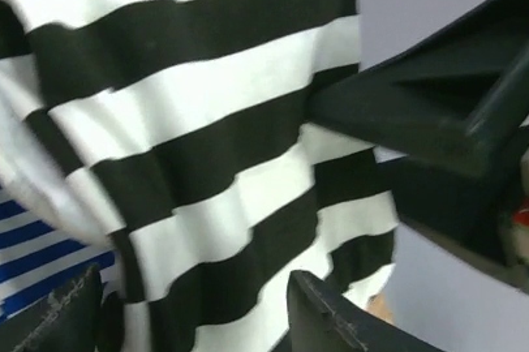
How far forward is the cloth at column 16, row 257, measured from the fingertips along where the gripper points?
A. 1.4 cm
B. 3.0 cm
A
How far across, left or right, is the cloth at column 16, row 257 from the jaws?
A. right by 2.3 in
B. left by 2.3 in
B
